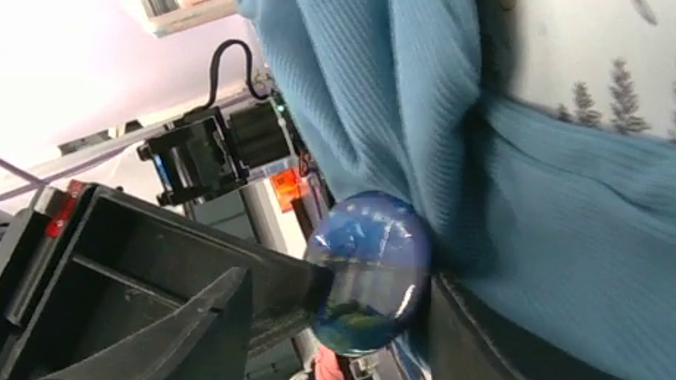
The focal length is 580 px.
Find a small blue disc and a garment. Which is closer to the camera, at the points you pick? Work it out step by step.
Small blue disc: pixel (374, 241), depth ≈ 15.3 cm
Garment: pixel (657, 258), depth ≈ 9.2 cm
Compare the depths: 9.2 < 15.3
Closer: garment
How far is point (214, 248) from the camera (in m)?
0.169
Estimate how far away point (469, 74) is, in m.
0.113
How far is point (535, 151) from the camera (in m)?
0.116
